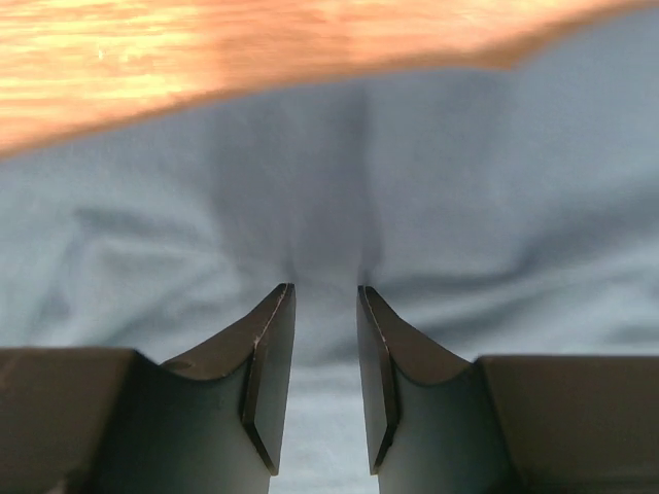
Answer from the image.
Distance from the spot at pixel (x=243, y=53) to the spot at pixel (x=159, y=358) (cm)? 13.9
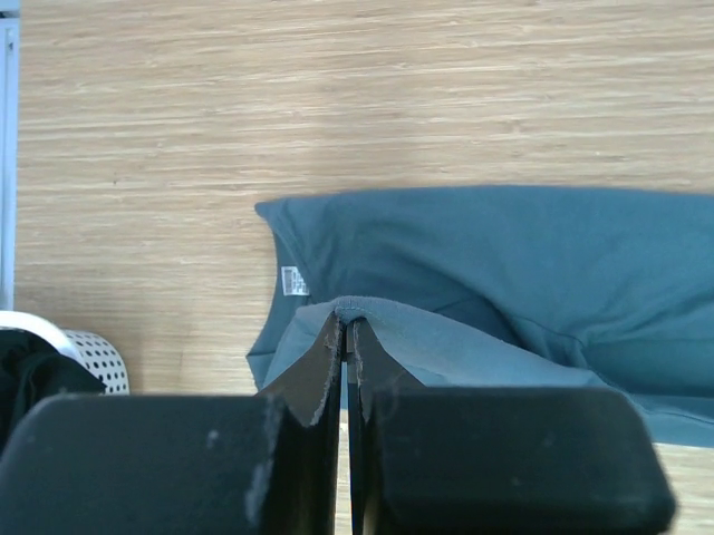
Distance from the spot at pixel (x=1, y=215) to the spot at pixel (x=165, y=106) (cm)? 20.6
